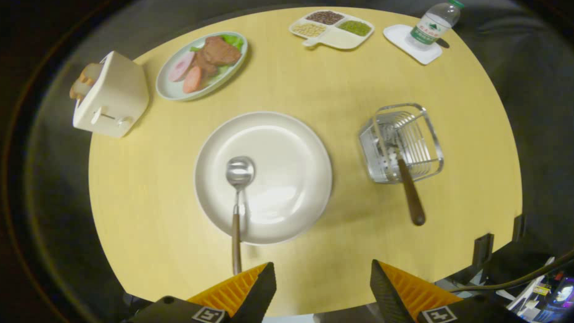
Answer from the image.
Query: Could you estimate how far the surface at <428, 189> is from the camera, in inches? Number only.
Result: 11.0
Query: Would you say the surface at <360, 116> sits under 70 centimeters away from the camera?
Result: Yes.
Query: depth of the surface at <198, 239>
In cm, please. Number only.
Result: 30.9
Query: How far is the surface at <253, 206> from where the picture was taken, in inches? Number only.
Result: 11.9
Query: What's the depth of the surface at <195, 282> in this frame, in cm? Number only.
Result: 29.4
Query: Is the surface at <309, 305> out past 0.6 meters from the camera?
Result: No.
